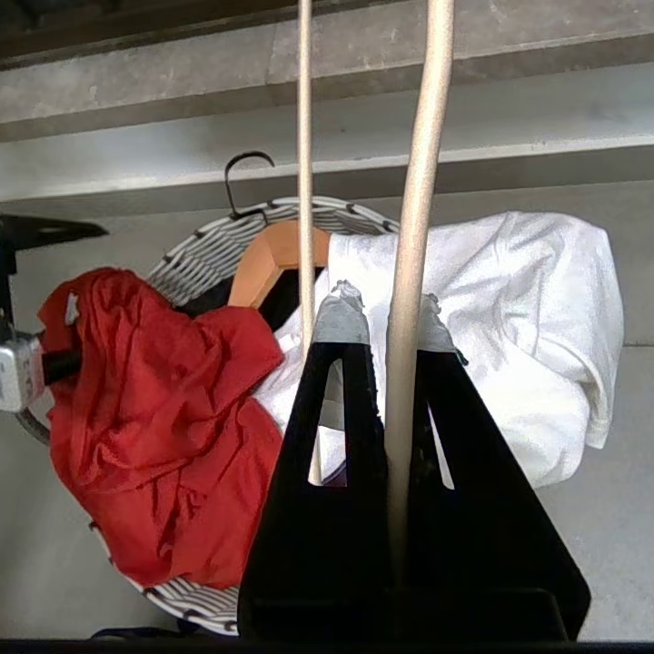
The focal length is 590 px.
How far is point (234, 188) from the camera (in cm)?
96.5
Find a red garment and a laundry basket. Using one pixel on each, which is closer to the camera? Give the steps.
Red garment: pixel (163, 446), depth ≈ 42.1 cm
Laundry basket: pixel (200, 262), depth ≈ 59.6 cm
Compare the depths: 42.1 < 59.6
Answer: red garment
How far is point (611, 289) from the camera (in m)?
0.35
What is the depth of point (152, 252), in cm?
102.9
